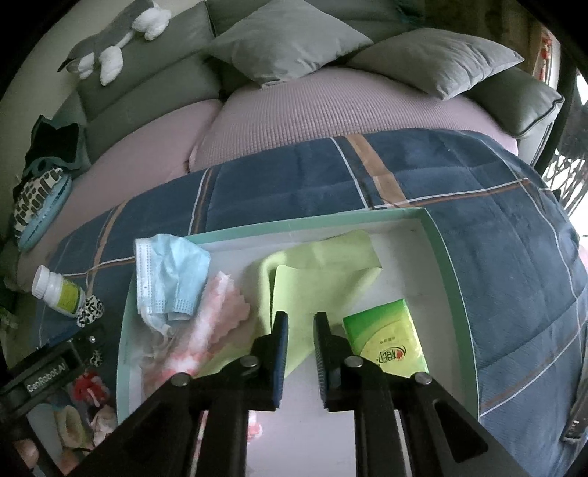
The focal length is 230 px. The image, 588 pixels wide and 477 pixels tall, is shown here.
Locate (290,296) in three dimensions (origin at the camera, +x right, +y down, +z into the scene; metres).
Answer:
(-0.006, 0.031, 0.184)

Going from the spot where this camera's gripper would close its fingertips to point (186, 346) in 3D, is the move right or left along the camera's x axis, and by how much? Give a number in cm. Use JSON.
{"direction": "left", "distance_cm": 8.0}

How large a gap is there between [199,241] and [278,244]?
0.078 meters

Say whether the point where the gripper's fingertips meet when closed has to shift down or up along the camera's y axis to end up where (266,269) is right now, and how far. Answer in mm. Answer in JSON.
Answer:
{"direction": "up", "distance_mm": 28}

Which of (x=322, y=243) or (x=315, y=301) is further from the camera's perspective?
(x=322, y=243)

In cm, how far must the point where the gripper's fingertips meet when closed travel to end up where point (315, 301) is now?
5.1

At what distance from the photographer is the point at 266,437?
0.132 meters

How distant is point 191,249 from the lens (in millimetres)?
194

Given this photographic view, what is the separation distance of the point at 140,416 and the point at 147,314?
135 millimetres

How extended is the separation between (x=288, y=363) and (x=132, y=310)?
167 millimetres

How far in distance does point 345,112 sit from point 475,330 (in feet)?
1.277

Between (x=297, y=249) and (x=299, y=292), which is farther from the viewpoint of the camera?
(x=297, y=249)

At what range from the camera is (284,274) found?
189 mm

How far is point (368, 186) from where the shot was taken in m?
0.233

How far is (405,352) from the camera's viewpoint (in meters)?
0.127

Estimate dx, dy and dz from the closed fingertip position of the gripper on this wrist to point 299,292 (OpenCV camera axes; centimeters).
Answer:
(0.0, -0.9, 5.6)

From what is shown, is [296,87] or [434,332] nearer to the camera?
[434,332]

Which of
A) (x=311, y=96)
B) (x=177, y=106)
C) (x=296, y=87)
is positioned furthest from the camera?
(x=177, y=106)

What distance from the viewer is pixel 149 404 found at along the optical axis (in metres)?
0.050

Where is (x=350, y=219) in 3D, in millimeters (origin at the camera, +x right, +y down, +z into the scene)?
(46, -34, 190)

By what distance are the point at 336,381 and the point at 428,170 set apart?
26.4cm

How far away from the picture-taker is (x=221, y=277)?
177 mm

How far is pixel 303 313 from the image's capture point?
0.174 metres

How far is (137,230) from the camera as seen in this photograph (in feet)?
0.896

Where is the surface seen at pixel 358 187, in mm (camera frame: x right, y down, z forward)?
(67, -79, 235)

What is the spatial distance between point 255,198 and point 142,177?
0.349 m

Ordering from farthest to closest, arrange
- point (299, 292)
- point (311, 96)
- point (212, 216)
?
1. point (311, 96)
2. point (212, 216)
3. point (299, 292)
